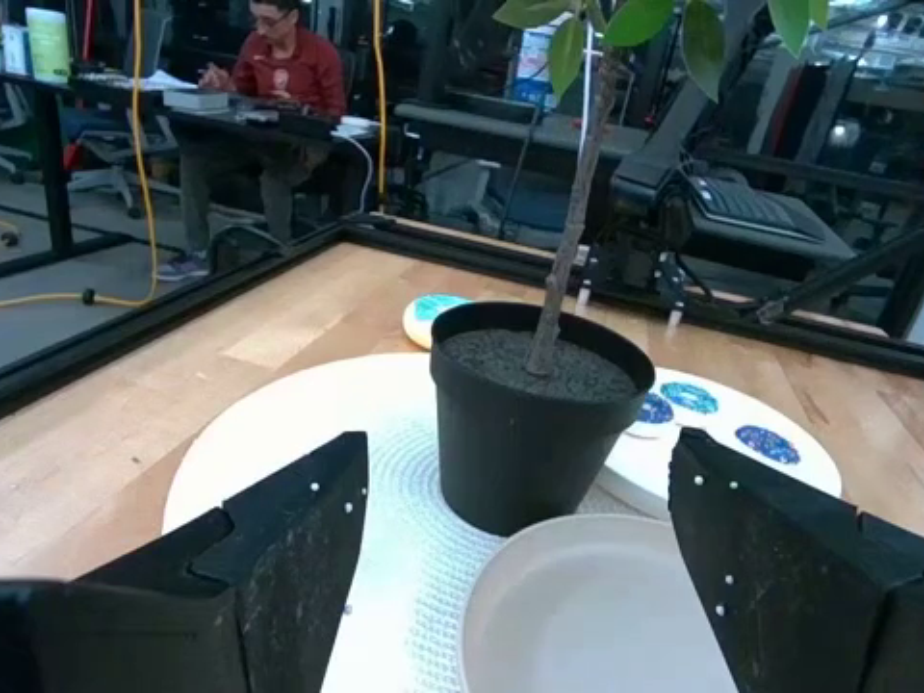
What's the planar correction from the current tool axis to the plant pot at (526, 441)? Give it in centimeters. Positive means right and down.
[+1.8, +8.7]
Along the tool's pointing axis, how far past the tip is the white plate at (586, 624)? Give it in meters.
0.135
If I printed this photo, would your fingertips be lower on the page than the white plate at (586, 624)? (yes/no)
no
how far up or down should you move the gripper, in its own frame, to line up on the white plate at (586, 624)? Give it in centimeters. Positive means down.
+16.4
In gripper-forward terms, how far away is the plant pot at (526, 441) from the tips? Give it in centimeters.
17.1
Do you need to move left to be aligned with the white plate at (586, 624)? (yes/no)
no
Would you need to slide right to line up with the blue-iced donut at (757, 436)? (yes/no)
yes
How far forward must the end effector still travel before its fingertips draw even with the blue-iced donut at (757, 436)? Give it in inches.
12.2
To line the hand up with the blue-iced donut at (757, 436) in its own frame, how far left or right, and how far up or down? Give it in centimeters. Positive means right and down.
[+20.2, +15.6]
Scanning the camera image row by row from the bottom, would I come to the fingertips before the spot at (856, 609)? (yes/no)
no
